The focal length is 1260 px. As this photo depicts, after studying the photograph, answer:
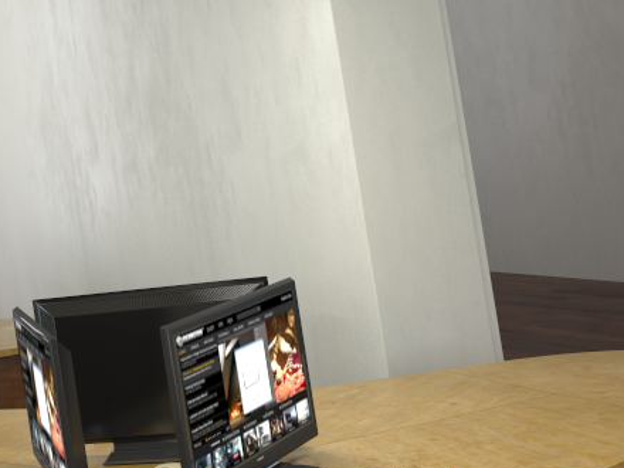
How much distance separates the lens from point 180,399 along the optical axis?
11.4ft

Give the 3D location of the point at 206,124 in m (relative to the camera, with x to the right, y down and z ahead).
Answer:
(-0.55, -0.58, 6.87)

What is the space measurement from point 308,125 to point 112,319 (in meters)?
2.01

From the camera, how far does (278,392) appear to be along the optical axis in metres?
3.98

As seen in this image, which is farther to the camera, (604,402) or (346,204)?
(346,204)

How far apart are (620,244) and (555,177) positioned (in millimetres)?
836

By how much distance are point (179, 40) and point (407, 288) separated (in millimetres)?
2016

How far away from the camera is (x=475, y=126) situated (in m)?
12.7

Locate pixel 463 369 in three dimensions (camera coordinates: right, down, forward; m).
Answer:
(0.54, 0.51, 5.21)

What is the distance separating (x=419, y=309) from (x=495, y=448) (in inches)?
72.1

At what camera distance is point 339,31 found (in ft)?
18.6

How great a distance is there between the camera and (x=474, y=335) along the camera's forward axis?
19.8ft

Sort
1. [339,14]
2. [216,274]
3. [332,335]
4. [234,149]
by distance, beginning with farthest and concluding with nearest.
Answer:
[216,274]
[234,149]
[332,335]
[339,14]

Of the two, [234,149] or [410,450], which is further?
[234,149]

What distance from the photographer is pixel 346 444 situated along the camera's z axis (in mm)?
4263

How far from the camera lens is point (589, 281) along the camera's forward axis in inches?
461

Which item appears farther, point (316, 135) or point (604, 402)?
point (316, 135)

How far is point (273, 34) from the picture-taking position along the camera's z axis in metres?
6.11

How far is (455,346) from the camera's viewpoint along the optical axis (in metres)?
5.99

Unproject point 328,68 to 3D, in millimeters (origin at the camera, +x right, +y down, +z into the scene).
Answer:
(72, -729, 5763)

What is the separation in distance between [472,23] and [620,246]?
2444 millimetres

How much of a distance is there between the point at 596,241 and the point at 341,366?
5960mm

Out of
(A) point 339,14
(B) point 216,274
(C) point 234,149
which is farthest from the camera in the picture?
(B) point 216,274
